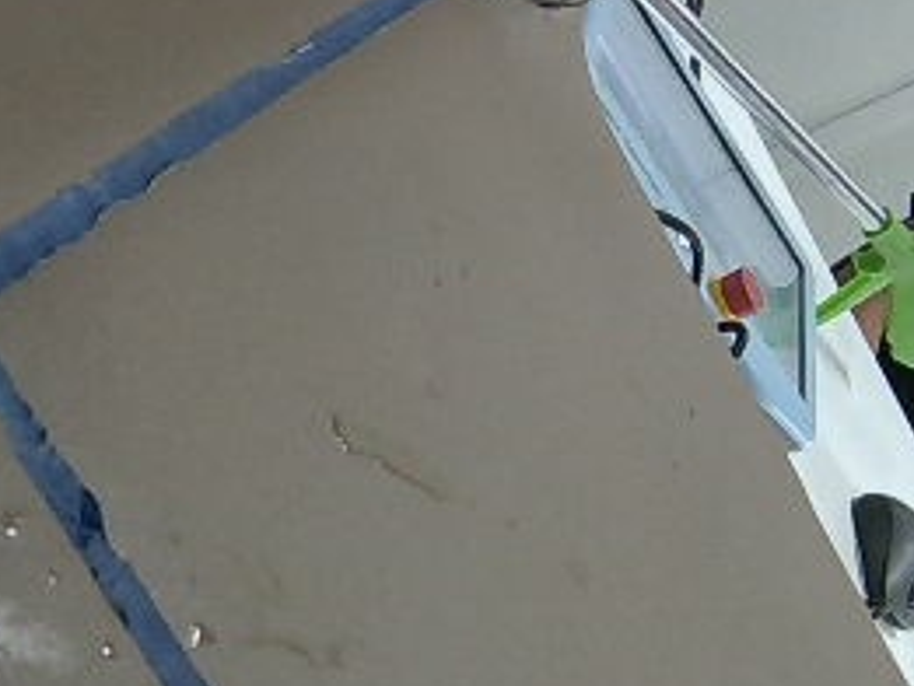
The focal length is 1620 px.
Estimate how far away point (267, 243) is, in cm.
39.0
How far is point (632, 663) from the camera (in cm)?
47.5
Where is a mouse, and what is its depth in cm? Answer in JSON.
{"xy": [898, 572], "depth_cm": 109.1}
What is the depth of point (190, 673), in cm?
30.4
